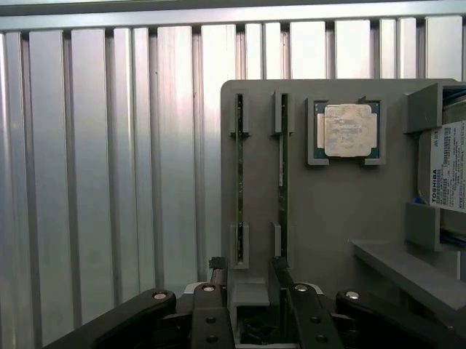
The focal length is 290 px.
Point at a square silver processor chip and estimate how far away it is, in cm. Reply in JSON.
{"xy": [346, 126], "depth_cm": 23.4}
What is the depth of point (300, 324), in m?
0.081
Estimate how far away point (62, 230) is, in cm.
26.6
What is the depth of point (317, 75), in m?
0.254
